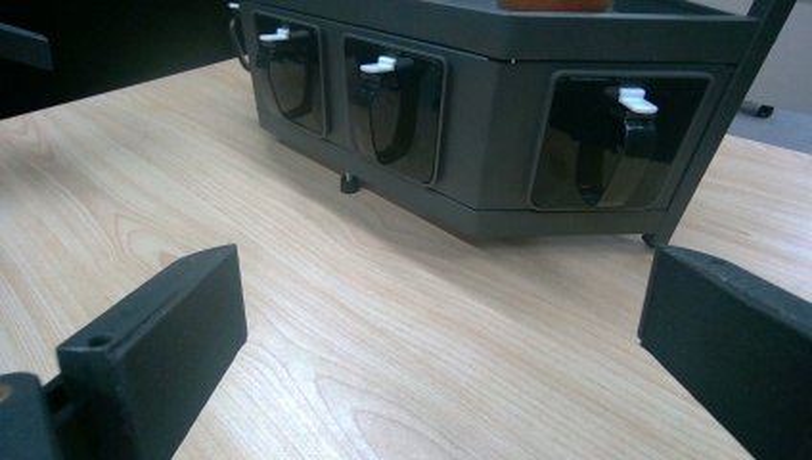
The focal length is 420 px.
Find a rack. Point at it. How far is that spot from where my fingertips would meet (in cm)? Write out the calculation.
Where the fingertips would meet: at (438, 254), depth: about 11.2 cm
Rack: at (498, 123), depth: about 22.6 cm
Ahead = object depth - fingertip depth = 22.6 - 11.2 = 11.4 cm
Right of the fingertips: about 4.2 cm
Down from the fingertips: about -6.4 cm
Distance = sqrt(ahead^2 + right^2 + down^2) = sqrt(11.4^2 + 4.2^2 + (-6.4)^2) = 13.7 cm
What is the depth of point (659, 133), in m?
0.228
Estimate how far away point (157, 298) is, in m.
0.070
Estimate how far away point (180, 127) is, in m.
0.463
